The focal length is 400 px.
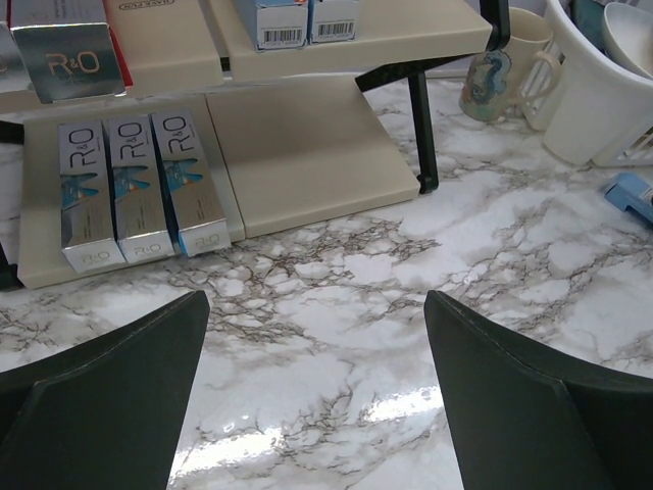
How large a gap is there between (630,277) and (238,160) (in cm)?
52.2

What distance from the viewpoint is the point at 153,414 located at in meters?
0.106

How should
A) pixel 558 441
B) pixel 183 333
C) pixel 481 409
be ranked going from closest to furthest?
1. pixel 558 441
2. pixel 481 409
3. pixel 183 333

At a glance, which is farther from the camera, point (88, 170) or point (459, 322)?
point (88, 170)

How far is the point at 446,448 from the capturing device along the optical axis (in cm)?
37.5

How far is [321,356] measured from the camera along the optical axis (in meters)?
0.411

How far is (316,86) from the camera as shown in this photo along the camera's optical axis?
2.002ft

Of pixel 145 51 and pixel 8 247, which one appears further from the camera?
pixel 8 247

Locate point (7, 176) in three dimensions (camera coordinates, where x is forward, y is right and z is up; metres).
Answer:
(0.491, -0.400, 0.092)

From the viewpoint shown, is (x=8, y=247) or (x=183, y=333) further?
(x=8, y=247)

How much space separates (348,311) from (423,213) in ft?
0.582

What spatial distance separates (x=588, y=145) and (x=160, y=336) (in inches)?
25.28

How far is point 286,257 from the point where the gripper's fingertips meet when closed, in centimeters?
32.4

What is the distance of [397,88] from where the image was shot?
0.672 metres

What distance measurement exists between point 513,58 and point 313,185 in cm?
33.5

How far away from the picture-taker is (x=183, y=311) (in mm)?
127

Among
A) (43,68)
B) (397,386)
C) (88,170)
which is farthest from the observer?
(88,170)

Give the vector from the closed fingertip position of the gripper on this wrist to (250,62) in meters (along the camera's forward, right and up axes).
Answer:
(0.143, -0.051, 0.156)

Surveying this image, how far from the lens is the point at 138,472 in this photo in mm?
98

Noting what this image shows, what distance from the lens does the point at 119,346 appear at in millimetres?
93

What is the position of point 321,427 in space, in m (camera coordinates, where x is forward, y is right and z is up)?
(0.375, -0.007, -0.167)

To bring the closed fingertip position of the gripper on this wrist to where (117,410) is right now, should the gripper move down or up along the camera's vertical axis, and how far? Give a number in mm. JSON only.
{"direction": "down", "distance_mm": 18}

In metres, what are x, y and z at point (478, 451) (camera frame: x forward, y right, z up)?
(0.095, 0.036, -0.049)

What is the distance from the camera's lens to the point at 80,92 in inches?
9.20

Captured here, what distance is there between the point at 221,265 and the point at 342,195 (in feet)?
0.549

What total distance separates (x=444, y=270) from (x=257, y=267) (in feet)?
0.730

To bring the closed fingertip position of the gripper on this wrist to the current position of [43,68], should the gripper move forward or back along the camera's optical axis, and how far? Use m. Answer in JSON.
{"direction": "forward", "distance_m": 0.071}
